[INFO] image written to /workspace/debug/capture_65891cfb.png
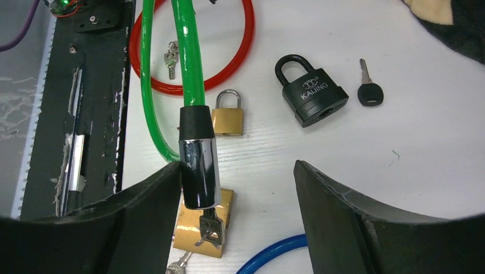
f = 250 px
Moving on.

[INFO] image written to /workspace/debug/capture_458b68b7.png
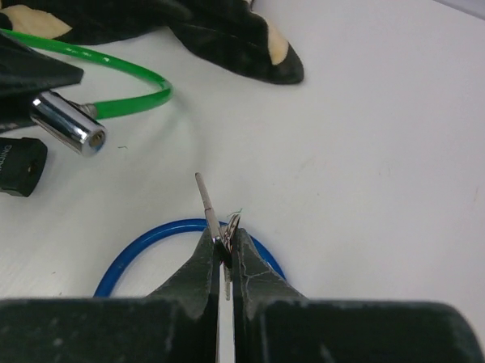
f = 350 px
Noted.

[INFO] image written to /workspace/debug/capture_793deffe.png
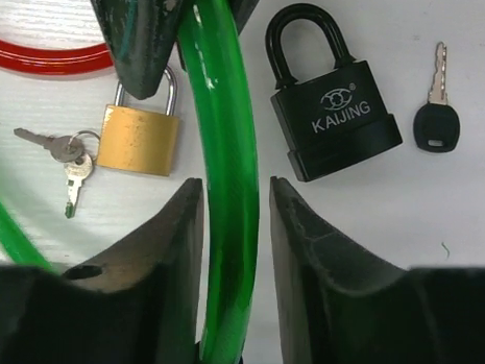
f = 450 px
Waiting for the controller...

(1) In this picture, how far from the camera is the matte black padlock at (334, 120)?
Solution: Roughly 8.8 in
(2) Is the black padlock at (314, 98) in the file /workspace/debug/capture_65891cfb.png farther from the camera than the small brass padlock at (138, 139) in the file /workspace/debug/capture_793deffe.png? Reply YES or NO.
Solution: YES
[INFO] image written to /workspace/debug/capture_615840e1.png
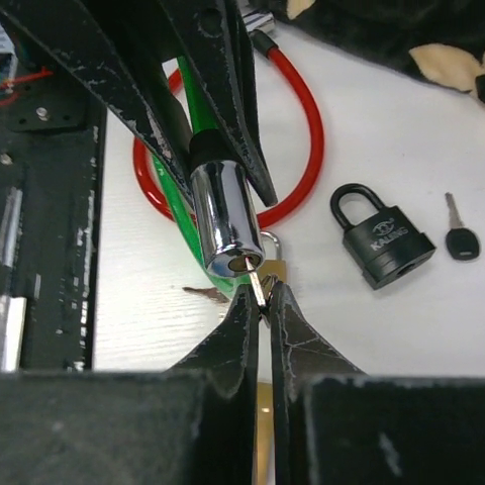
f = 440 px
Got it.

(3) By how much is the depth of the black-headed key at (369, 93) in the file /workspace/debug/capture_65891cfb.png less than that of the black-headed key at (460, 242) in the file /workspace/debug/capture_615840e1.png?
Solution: 3.0 in
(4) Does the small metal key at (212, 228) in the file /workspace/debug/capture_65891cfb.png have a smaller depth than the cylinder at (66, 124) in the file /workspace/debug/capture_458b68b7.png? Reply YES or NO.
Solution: YES
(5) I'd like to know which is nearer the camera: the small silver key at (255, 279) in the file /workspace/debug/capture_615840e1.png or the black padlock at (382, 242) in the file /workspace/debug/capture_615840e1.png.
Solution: The small silver key
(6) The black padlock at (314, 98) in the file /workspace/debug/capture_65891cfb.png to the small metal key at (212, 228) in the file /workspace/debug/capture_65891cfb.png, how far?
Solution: Roughly 7.0 in
